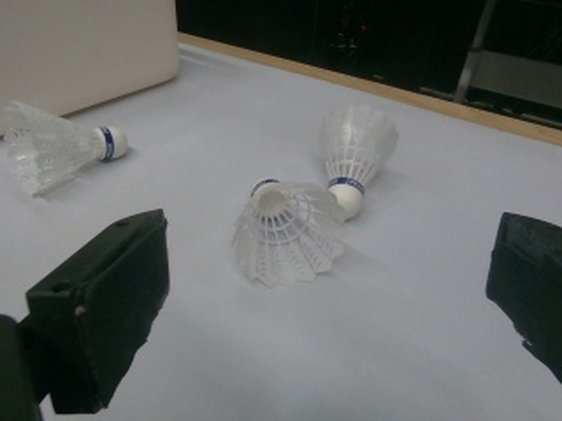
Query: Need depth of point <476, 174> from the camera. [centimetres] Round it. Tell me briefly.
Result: The z-distance from the camera to point <476, 174> is 33 cm.
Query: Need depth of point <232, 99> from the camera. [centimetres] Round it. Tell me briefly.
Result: The z-distance from the camera to point <232, 99> is 43 cm.
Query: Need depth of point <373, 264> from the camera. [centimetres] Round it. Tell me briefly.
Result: The z-distance from the camera to point <373, 264> is 24 cm.
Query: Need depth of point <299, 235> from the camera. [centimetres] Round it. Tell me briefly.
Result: The z-distance from the camera to point <299, 235> is 25 cm.
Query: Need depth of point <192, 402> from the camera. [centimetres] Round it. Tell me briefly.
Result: The z-distance from the camera to point <192, 402> is 17 cm.
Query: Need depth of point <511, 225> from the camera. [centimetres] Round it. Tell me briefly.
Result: The z-distance from the camera to point <511, 225> is 8 cm.
